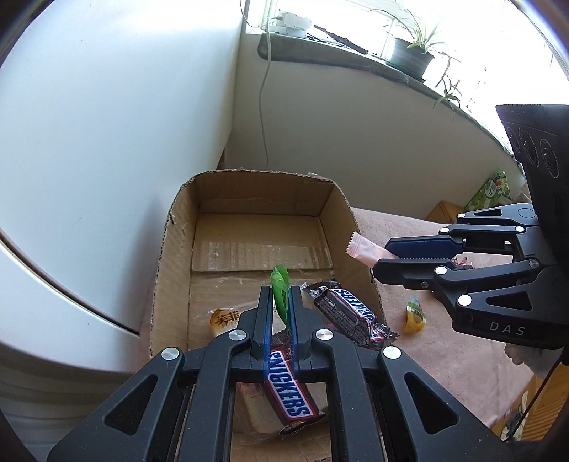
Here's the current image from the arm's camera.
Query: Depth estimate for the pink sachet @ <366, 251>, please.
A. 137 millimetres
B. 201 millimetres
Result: A.
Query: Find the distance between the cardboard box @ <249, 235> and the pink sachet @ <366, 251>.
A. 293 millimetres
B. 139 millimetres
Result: B.
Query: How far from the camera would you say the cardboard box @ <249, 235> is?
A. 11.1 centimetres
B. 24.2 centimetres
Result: B.
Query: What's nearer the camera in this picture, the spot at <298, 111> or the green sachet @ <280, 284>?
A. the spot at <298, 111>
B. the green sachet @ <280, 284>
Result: B.
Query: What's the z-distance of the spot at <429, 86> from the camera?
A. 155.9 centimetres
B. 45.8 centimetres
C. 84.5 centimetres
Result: B.
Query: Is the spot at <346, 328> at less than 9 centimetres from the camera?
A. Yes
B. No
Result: B.
